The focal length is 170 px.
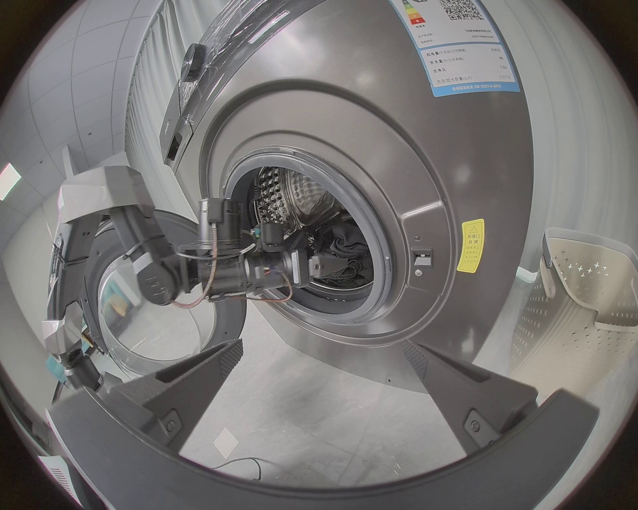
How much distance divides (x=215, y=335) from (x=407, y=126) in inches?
20.69

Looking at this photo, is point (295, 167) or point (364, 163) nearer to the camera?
point (364, 163)

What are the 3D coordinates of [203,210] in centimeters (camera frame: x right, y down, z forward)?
(-13.5, -5.2, 17.6)

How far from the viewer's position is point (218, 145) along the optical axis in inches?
8.27

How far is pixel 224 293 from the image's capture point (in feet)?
0.658

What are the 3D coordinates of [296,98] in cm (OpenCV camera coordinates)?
(-2.1, -14.4, 12.4)

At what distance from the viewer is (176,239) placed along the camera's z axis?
29.6 centimetres

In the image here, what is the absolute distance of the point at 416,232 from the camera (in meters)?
0.150

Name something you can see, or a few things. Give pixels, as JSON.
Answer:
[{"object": "basket", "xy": [584, 299]}]

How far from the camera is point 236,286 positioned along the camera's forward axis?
20.5 centimetres

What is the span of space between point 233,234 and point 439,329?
29.6 cm

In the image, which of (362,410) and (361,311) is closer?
(361,311)

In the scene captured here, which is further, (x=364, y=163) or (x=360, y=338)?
(x=360, y=338)

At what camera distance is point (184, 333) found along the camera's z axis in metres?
0.348

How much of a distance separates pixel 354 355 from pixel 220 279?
1.147 feet

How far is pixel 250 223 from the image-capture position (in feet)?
1.220

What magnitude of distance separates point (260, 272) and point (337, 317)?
0.179 metres

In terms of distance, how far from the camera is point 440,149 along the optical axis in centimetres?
9.6
